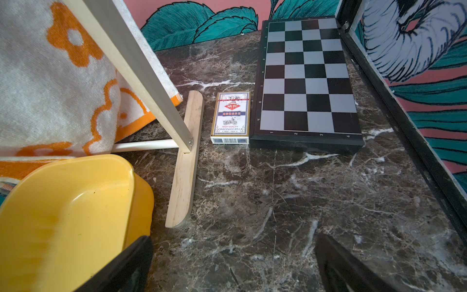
Q: Distance of the chessboard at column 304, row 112 from the gripper fingertips? (in cm) Answer in JSON.
A: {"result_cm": 20.0}
